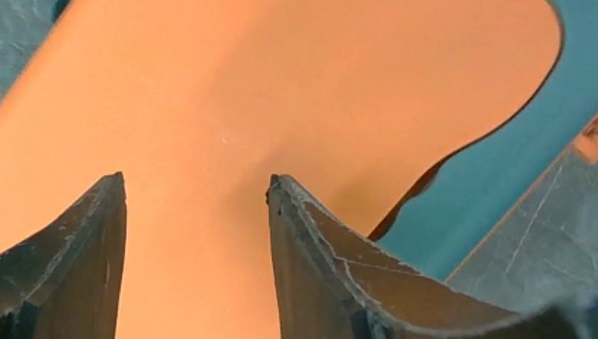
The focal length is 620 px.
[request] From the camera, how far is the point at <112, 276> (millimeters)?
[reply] Approx. 118 mm.
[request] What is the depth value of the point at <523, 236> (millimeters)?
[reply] Approx. 331 mm.
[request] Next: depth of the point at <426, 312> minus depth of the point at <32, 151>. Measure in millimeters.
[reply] Approx. -128 mm.
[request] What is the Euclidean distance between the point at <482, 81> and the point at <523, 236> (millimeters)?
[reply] Approx. 170 mm.
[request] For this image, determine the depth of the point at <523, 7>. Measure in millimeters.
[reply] Approx. 179 mm.
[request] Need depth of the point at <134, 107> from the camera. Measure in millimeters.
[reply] Approx. 196 mm.
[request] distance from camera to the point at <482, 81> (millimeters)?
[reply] Approx. 182 mm.
